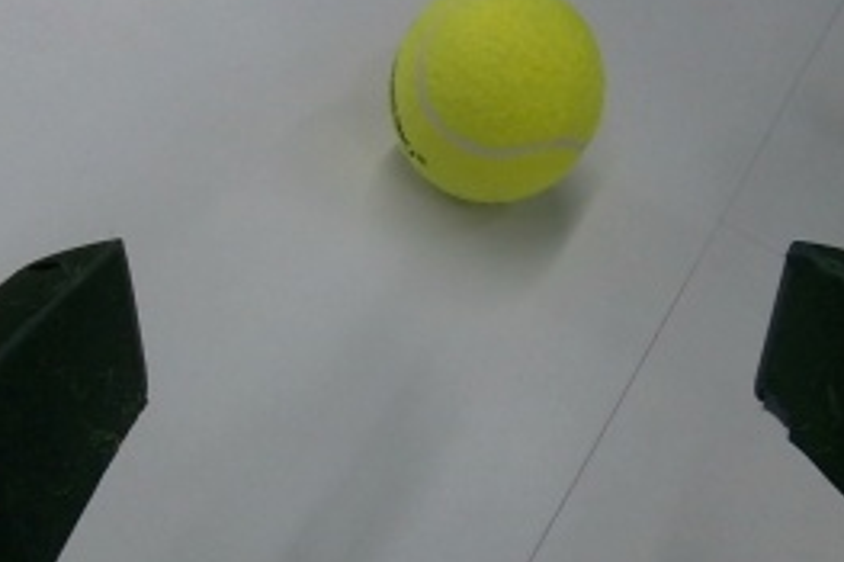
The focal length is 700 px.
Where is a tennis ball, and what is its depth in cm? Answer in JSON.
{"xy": [499, 78], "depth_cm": 18.9}
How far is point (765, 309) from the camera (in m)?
0.232
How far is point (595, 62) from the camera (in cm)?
20.2
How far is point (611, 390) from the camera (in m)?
0.207
